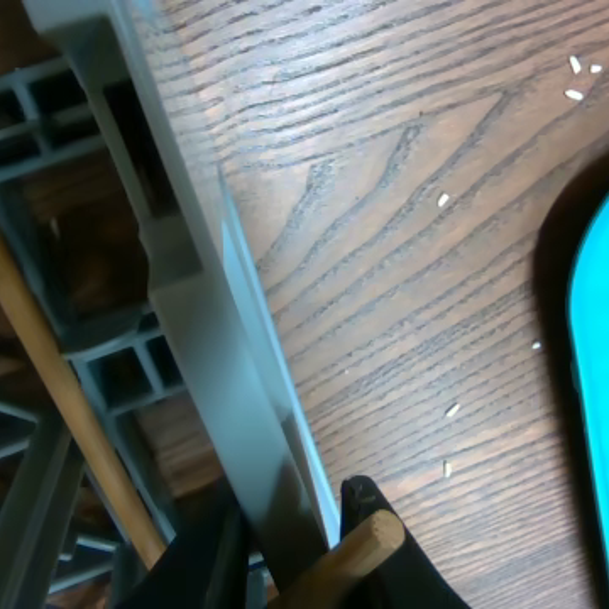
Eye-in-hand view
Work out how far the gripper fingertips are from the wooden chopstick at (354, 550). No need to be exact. About 0.03 m.
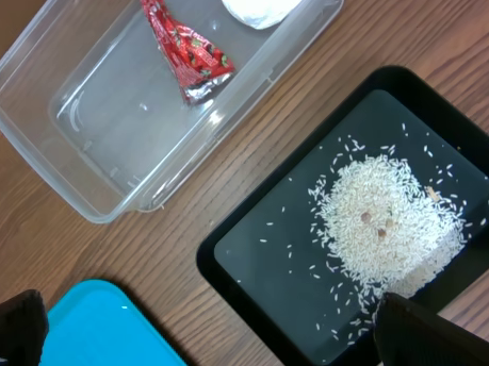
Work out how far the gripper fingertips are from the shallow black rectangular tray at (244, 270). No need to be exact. About 0.28 m.
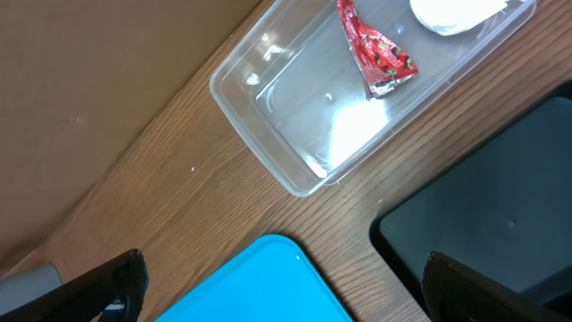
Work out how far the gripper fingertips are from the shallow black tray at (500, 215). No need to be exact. About 0.34 m.
